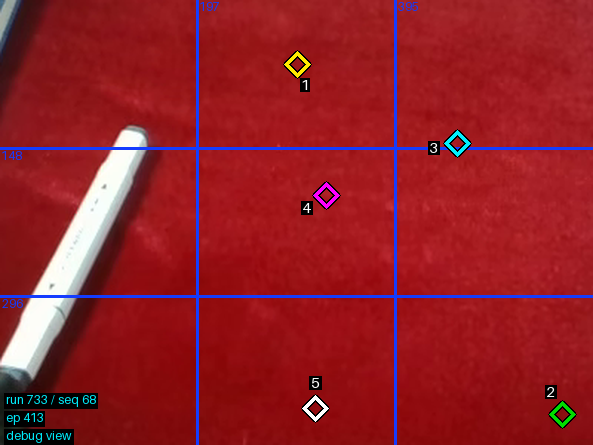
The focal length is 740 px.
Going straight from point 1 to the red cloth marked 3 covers 4.3 in.
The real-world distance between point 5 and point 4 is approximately 4.5 in.
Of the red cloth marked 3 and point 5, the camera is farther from the red cloth marked 3.
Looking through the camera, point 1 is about 17.5 in away.
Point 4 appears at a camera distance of 15.1 in.
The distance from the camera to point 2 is 12.3 in.
